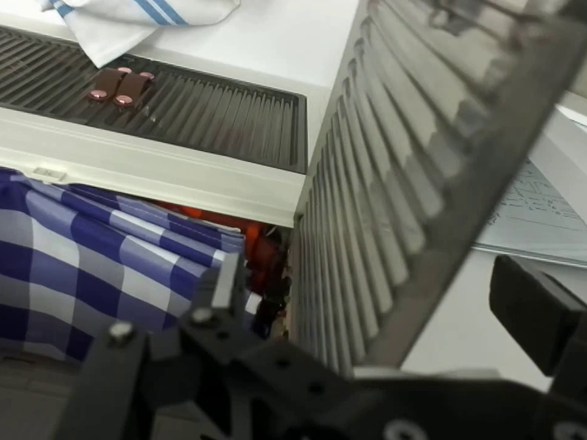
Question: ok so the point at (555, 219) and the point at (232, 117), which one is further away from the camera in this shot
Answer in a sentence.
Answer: The point at (555, 219), it's more distant.

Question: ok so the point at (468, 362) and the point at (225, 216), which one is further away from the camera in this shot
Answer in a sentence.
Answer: The point at (468, 362), it's more distant.

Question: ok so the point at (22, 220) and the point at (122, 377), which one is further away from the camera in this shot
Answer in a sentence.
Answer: The point at (22, 220), it's more distant.

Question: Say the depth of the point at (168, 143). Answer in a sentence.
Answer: It's roughly 0.379 m from the lens.

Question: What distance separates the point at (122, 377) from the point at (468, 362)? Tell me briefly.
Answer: 0.713 m

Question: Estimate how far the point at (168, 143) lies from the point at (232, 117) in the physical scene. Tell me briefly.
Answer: Around 0.095 m, point to point.

